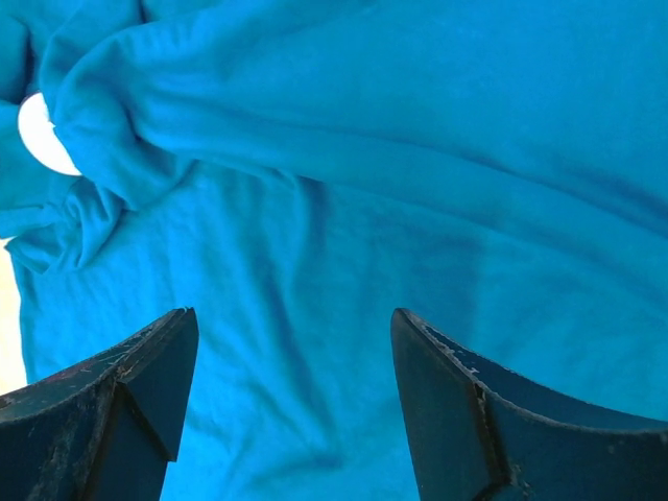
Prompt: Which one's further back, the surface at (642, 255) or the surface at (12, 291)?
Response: The surface at (12, 291).

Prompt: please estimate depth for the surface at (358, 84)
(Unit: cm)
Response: 20.1 cm.

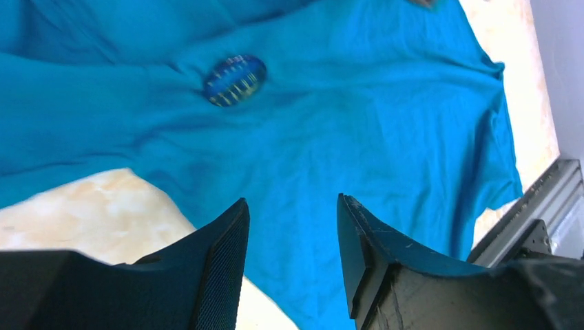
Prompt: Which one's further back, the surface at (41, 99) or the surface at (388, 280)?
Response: The surface at (41, 99).

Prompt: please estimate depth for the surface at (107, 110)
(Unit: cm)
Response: 17.5 cm.

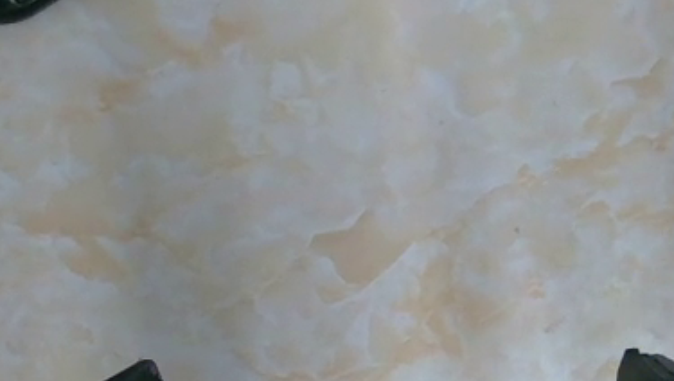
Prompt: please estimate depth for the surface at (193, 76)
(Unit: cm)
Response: 34.7 cm.

